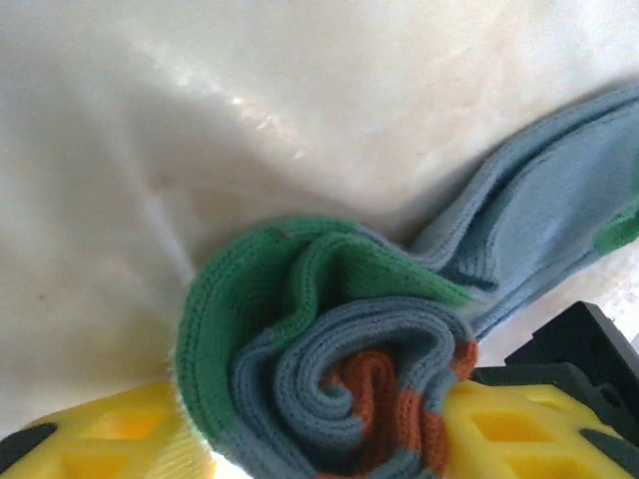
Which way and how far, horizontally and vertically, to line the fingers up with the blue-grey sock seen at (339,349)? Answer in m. 0.004 right, 0.024 up
